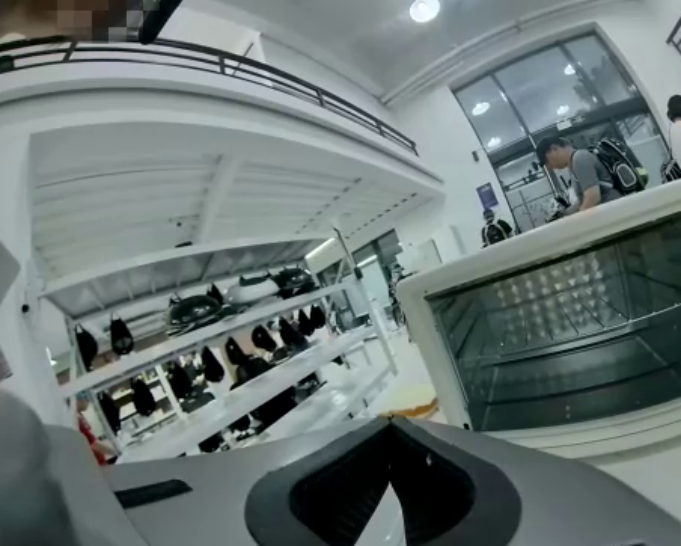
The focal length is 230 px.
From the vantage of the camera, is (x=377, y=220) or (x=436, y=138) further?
(x=377, y=220)

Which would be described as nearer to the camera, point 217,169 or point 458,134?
point 217,169

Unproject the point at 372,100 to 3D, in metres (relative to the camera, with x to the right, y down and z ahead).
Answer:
(0.475, -3.415, 4.057)

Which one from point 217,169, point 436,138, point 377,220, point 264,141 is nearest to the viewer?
point 264,141

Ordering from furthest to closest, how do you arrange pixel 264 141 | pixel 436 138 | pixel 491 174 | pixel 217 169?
pixel 436 138, pixel 491 174, pixel 217 169, pixel 264 141

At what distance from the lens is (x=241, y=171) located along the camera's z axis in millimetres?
2254

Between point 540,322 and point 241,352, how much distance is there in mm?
1817

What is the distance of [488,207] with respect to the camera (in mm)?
3436

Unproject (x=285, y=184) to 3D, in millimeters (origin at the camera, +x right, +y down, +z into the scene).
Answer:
(-677, -1060, 2774)

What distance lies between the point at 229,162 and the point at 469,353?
218.6 cm

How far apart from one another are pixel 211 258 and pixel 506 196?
4194 millimetres

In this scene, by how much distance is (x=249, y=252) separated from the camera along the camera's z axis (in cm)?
148.8

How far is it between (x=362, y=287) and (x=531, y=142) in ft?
13.096

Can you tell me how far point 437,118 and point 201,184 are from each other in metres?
4.164

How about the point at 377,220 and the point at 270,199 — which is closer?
the point at 270,199

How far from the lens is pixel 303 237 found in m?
1.655

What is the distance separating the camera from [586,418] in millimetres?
135

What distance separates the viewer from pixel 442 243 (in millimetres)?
4041

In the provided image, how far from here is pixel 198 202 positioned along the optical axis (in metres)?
2.322

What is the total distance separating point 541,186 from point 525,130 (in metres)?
1.080

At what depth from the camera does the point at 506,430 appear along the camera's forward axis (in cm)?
20.0

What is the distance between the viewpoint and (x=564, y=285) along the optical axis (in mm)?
293

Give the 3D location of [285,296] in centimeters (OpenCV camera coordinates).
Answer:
(-35.0, 14.2, 146.2)
